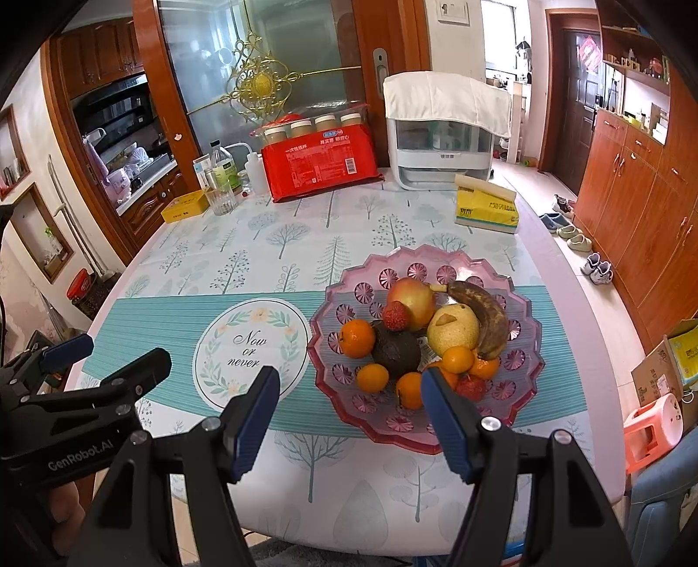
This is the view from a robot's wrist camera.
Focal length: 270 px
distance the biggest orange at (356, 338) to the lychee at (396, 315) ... 4.9 centimeters
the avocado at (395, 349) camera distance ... 28.7 centimeters
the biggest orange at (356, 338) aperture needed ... 4.0 centimeters
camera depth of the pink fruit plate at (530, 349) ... 25.1 centimeters
